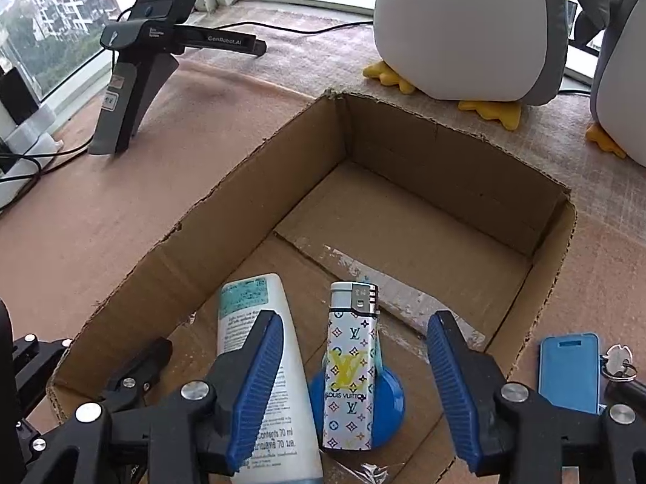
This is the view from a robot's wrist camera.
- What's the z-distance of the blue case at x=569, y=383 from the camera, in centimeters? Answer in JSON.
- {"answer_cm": 16.4}
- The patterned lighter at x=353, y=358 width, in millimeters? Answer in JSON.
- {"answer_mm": 25}
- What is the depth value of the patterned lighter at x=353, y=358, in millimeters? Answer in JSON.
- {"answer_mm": 163}
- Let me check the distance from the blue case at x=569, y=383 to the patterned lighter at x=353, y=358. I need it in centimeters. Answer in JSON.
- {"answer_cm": 11.9}
